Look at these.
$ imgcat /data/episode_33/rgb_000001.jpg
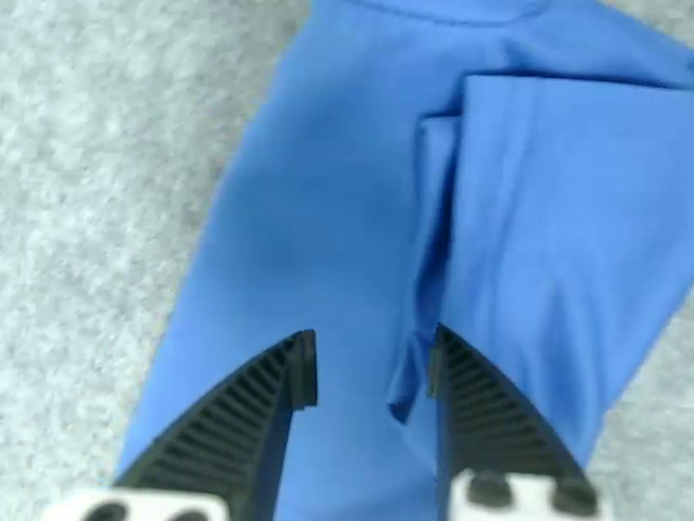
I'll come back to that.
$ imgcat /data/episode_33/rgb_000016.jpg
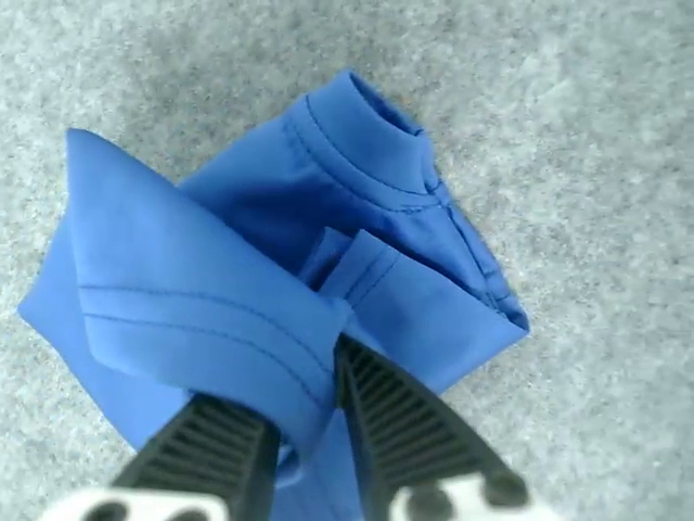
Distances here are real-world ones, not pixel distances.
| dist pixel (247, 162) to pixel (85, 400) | 14 centimeters |
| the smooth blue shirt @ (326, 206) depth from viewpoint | 17 centimeters |
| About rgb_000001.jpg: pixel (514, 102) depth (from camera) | 12 centimeters |
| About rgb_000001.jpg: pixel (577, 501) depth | 7 centimeters |
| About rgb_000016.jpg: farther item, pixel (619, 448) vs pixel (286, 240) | pixel (619, 448) |
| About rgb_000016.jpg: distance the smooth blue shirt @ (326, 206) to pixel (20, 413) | 18 centimeters |
